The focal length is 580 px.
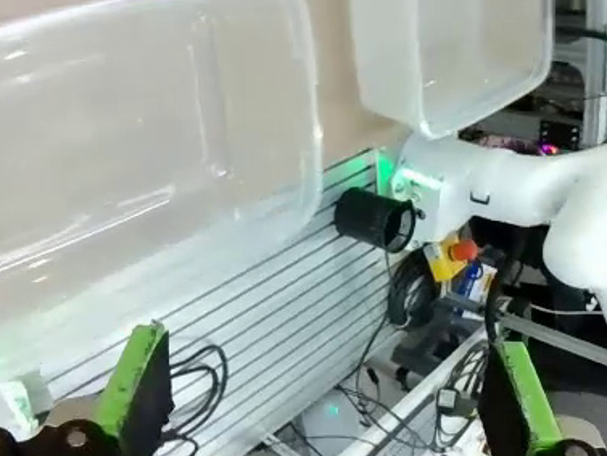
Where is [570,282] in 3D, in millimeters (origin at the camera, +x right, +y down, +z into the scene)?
(373, 79, 757)

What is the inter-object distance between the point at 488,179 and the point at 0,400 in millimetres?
729

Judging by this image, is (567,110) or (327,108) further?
(567,110)

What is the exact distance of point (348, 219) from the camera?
0.89 meters

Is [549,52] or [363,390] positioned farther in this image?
[363,390]

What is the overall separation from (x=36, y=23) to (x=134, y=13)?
8.5 cm

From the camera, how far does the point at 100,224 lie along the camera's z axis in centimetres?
47.3

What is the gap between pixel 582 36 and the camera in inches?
61.48

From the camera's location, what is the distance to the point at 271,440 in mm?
929

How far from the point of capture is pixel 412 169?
93.9 centimetres

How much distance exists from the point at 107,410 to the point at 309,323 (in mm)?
837

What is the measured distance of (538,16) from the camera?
746 millimetres

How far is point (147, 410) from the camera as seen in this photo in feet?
0.39

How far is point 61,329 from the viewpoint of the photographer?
1.545 ft

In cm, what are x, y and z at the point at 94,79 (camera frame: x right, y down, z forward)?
(-16.6, -11.6, 43.2)

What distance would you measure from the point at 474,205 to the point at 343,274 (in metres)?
0.24

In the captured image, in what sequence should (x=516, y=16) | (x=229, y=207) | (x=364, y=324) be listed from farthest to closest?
(x=364, y=324) > (x=516, y=16) > (x=229, y=207)
